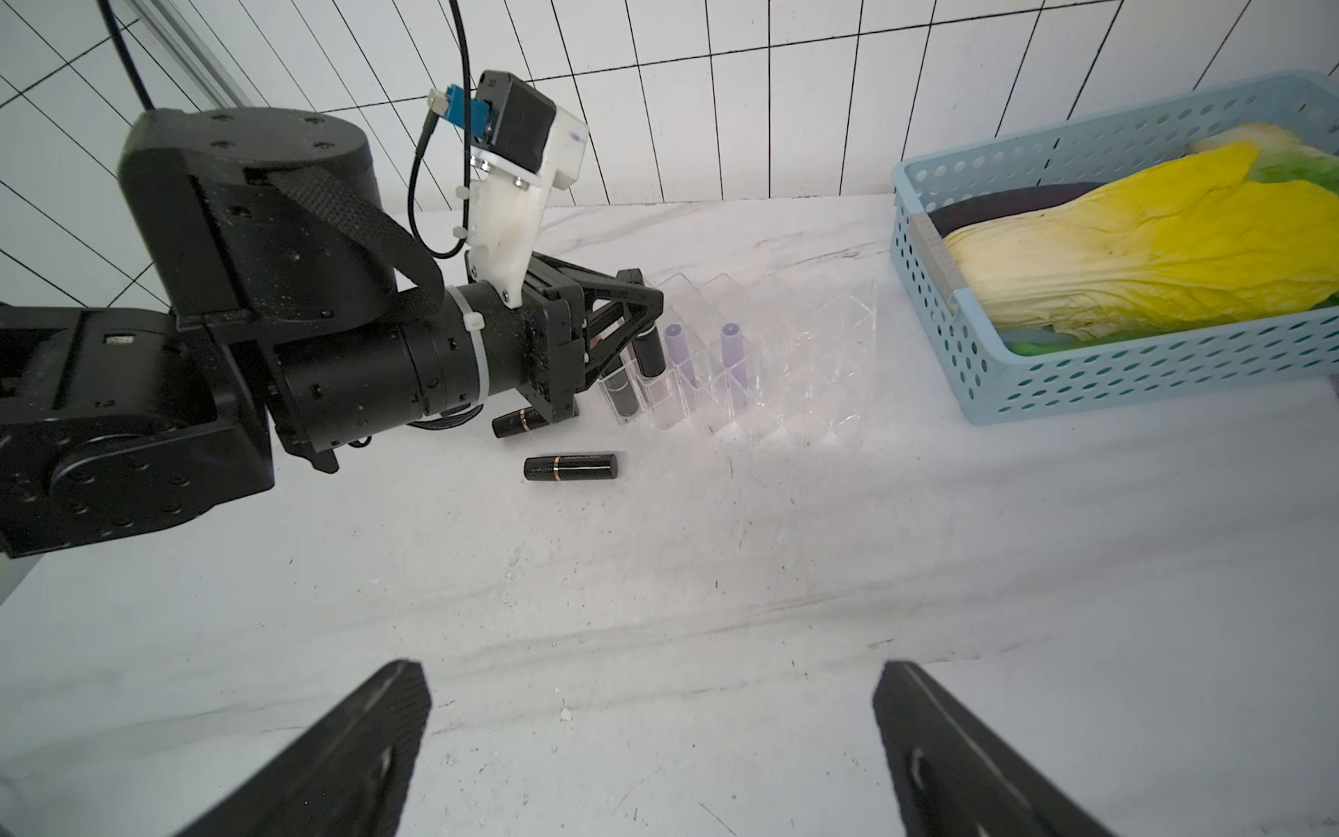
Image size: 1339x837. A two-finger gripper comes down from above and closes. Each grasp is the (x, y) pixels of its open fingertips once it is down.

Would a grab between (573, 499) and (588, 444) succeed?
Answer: Yes

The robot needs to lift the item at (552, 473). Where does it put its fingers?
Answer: [[570, 494], [575, 450]]

